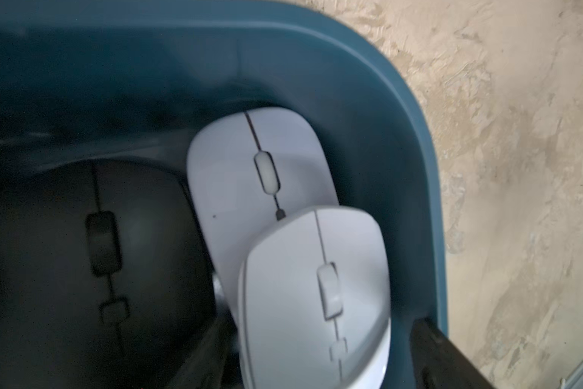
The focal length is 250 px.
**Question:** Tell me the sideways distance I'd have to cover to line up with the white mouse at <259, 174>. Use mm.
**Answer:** 22 millimeters left.

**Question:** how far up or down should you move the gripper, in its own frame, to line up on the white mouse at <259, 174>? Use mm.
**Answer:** 51 millimeters up.

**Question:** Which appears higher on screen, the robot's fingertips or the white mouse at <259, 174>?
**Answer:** The white mouse at <259, 174>.

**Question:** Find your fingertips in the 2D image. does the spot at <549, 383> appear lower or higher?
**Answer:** Lower.

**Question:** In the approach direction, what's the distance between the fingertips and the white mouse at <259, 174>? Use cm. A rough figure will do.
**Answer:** 2 centimeters.

